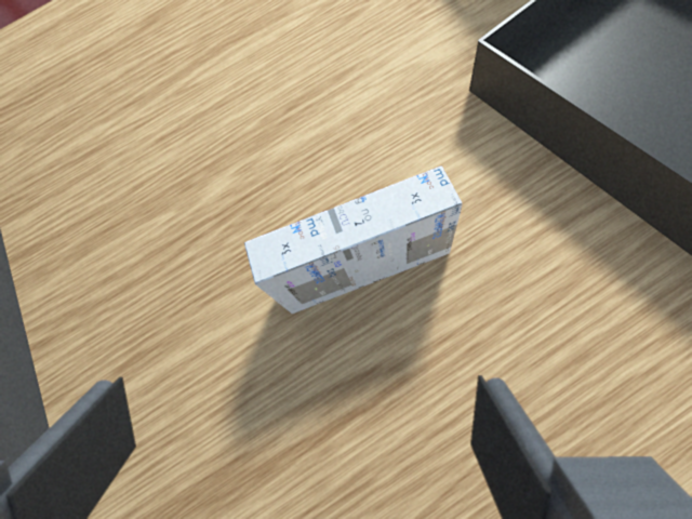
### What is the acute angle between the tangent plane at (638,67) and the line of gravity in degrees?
90

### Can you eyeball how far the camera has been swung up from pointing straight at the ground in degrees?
23

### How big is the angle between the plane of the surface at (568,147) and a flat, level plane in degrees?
90

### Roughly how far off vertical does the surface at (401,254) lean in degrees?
0

